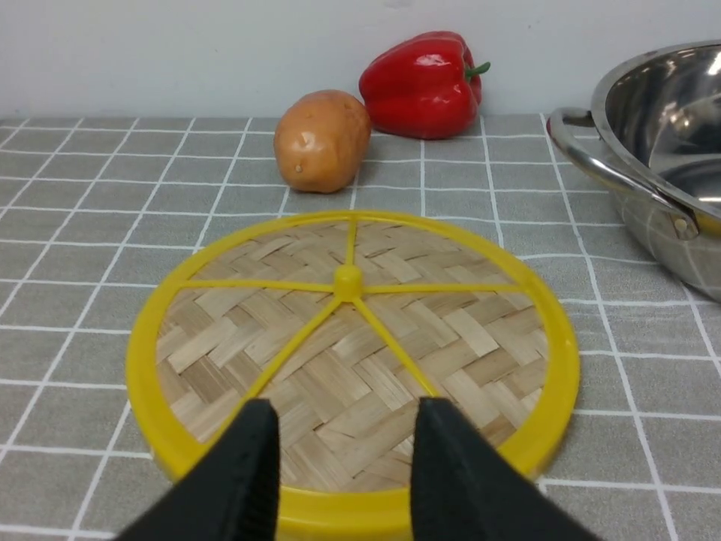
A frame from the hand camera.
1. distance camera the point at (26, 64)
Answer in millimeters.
Looks like 545mm.
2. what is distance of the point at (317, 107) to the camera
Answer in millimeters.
443mm or so.
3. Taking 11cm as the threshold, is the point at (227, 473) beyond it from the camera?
Nope.
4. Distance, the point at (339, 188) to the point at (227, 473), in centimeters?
Estimated: 37.9cm.
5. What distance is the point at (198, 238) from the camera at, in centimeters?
The camera is 42.1cm from the point at (198, 238).
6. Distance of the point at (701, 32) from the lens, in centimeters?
Approximately 51.2cm.
